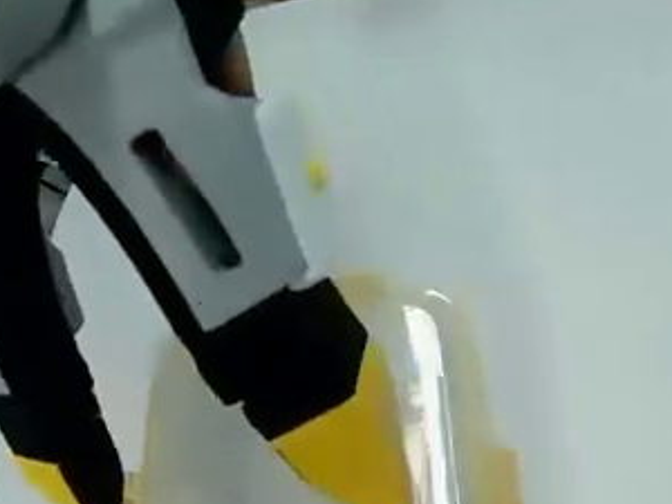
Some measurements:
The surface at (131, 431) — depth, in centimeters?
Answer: It's 21.7 cm away.
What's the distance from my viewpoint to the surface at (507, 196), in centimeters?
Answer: 25.3 cm from the camera.
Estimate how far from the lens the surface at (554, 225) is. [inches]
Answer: Close to 9.3 in.
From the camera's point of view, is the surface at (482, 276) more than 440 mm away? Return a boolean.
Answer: False
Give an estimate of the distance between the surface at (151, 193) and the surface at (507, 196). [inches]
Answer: Close to 8.7 in.
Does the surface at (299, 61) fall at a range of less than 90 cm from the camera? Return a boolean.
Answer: True
